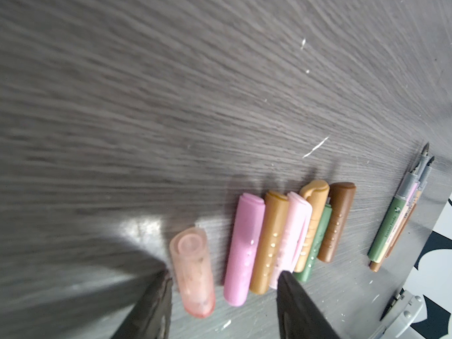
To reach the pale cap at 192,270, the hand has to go left.
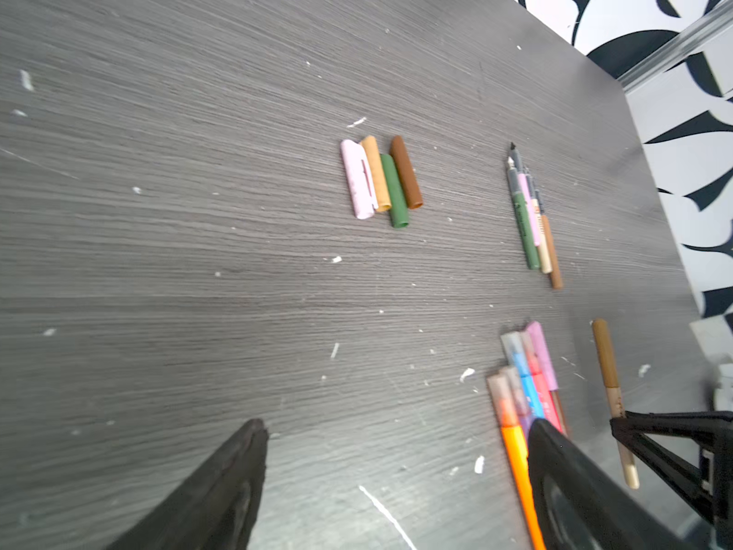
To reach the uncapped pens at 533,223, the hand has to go right.
